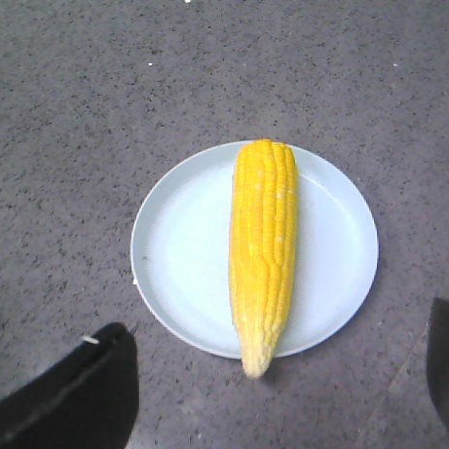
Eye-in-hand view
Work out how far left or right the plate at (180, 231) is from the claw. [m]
left by 0.080
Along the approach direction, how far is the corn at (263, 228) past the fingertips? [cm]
20.7
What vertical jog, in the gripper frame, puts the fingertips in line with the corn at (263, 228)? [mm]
down by 48
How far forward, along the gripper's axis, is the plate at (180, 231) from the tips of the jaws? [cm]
25.2
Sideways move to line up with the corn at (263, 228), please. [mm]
left by 13
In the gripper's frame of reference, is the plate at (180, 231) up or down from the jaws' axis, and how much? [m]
down by 0.068
